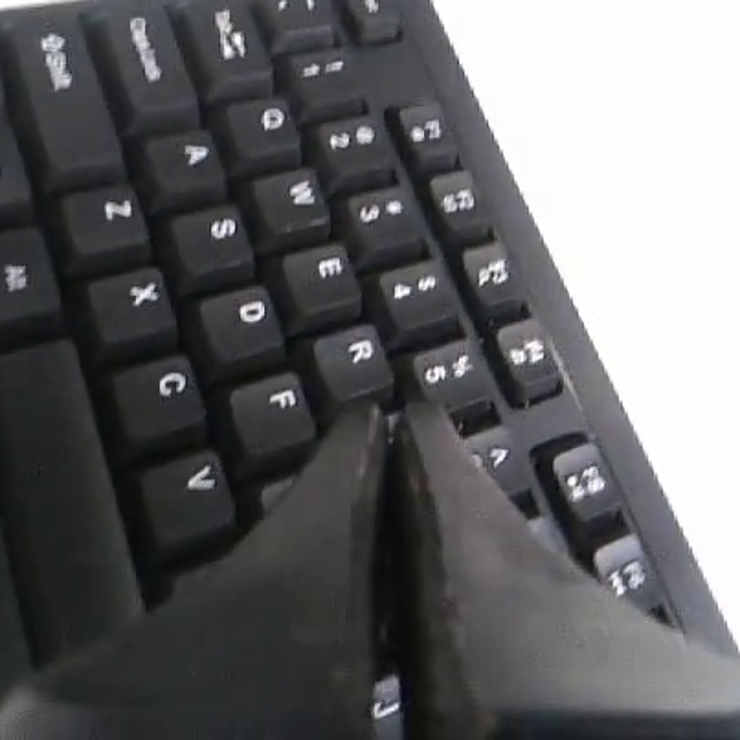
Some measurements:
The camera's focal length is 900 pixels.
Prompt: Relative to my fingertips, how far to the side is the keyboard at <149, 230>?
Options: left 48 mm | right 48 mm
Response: left 48 mm

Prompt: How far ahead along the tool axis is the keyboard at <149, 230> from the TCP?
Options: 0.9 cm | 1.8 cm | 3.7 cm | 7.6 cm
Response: 7.6 cm

